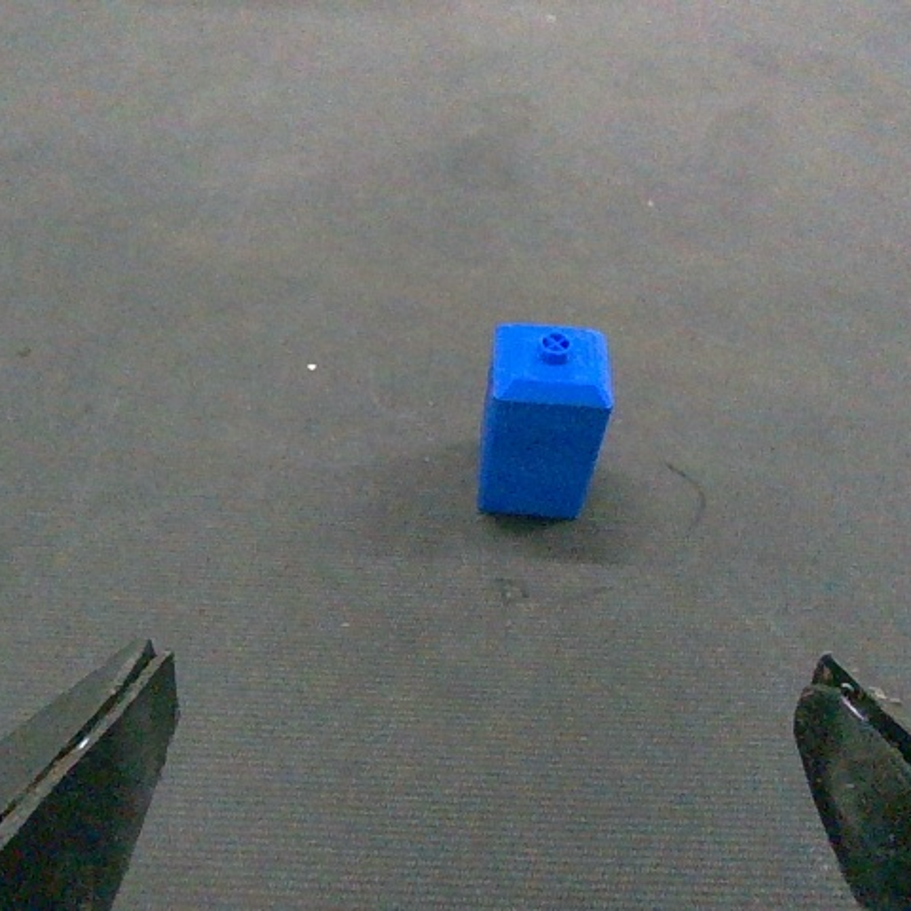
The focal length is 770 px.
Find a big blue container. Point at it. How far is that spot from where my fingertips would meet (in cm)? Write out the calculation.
Where the fingertips would meet: at (493, 646), depth ≈ 10.0 cm
Big blue container: at (547, 416), depth ≈ 28.4 cm
Ahead = object depth − fingertip depth = 28.4 − 10.0 = 18.4 cm
Right of the fingertips ≈ 3.6 cm
Down from the fingertips ≈ -4.4 cm
Distance = √(ahead² + right² + down²) = √(18.4² + 3.6² + (-4.4)²) = 19.3 cm
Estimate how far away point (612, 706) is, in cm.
27.1
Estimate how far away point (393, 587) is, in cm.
30.2
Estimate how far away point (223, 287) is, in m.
0.437
